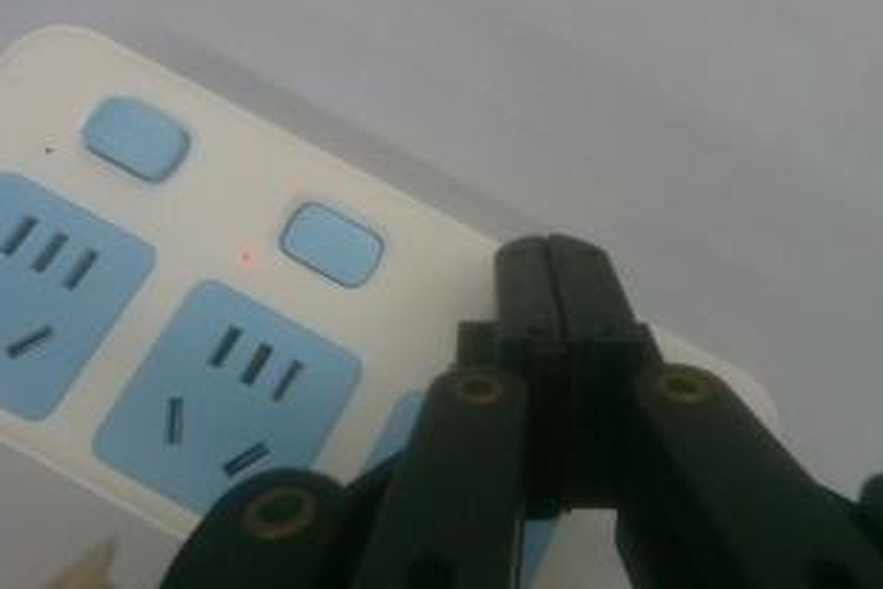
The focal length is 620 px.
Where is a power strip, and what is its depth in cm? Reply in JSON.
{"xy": [181, 298], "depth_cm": 11.0}
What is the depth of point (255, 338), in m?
0.110
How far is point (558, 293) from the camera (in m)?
0.091
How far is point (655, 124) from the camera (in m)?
0.166
